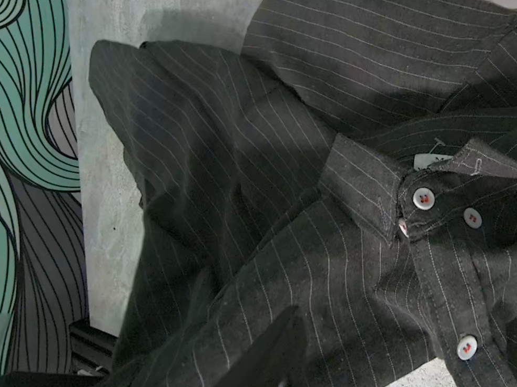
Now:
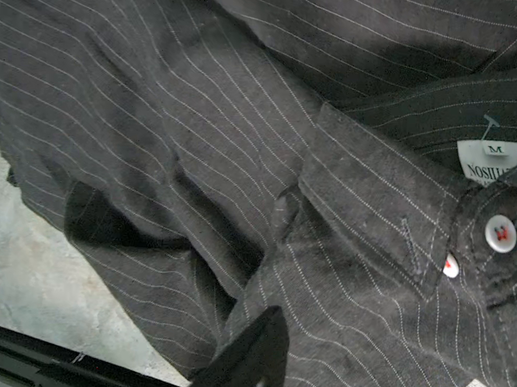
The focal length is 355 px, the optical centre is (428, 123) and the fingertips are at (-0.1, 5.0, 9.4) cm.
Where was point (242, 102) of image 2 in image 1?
[287, 138]
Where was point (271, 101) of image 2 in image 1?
[305, 137]
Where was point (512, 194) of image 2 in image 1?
[435, 177]
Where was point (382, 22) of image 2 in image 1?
[380, 84]
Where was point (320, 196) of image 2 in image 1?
[332, 190]
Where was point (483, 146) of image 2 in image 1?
[431, 157]
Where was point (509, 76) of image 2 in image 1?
[456, 114]
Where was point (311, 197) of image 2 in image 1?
[326, 194]
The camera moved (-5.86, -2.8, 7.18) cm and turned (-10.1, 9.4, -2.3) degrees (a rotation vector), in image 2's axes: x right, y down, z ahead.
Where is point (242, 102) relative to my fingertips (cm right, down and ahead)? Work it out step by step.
Same point in image 1: (287, 138)
Lens distortion: small, but non-square pixels can throw off triangulation
Estimated depth ≈ 20.3 cm
Right of the camera = (x - centre x) × depth / focal length = (242 - 428) × 20.3 / 355 = -10.6 cm
Down from the camera = (y - centre y) × depth / focal length = (102 - 123) × 20.3 / 355 = -1.2 cm
From the fingertips = (right, down, depth) - fingertips = (-10.6, -1.2, 20.3) - (-0.1, 5.0, 9.4) = (-10.5, -6.2, 10.9) cm
Between the fingers? no
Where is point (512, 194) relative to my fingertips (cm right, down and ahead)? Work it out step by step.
Same point in image 1: (435, 177)
Lens distortion: small
Without the rotation = (435, 177) rotated by (10.1, -9.4, 2.3) degrees = (376, 113)
Disparity in x = 376 - 512 = -136 px
Pixels from centre = 376 - 428 = -52 px
Depth = (focal length × move right - pixels from centre × move ahead) / disparity = (355 × (-5.86) - (-52) × 7.18) / (-136) = (-2080.3 - (-373.36)) / (-136) = -1706.94 / (-136) = 12.6 cm
Right of the camera = (x - centre x) × depth / focal length = (512 - 428) × 12.6 / 355 = 3.0 cm
Down from the camera = (y - centre y) × depth / focal length = (194 - 123) × 12.6 / 355 = 2.5 cm
From the fingertips = (right, down, depth) - fingertips = (3.0, 2.5, 12.6) - (-0.1, 5.0, 9.4) = (3.1, -2.5, 3.2) cm
Between the fingers? no
